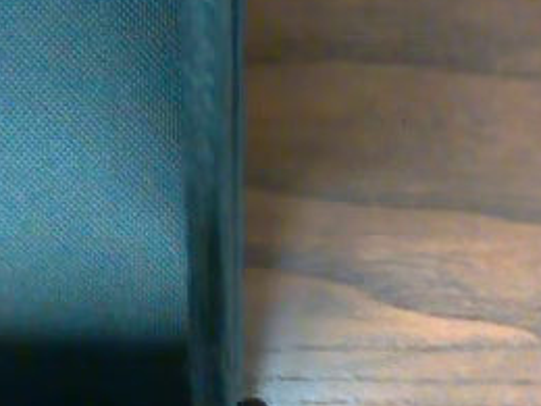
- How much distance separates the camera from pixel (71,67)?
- approximately 4.3 inches
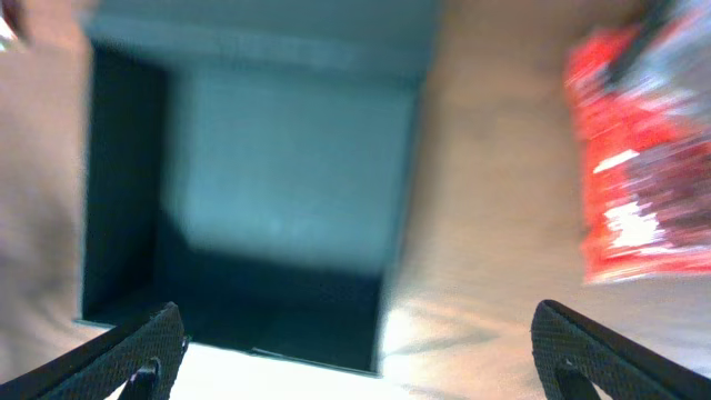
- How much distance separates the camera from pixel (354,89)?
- approximately 11.0 inches
